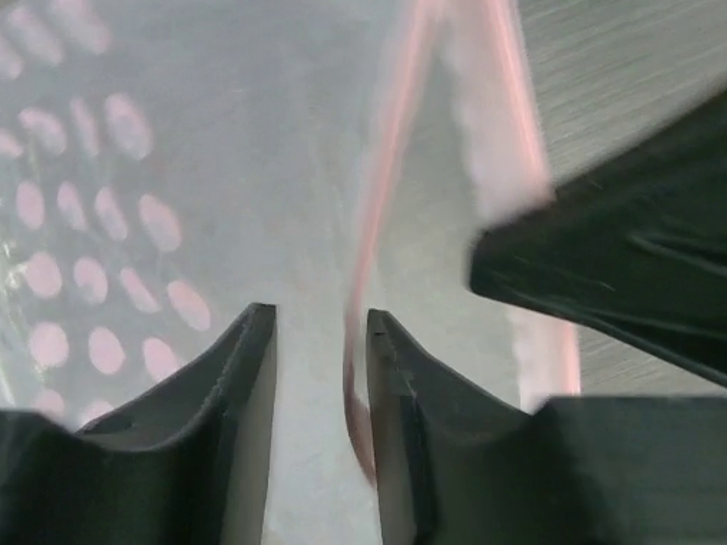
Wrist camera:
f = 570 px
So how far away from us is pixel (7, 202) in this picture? 328 millimeters
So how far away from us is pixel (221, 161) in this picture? 339 millimeters
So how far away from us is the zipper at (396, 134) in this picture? 351 millimeters
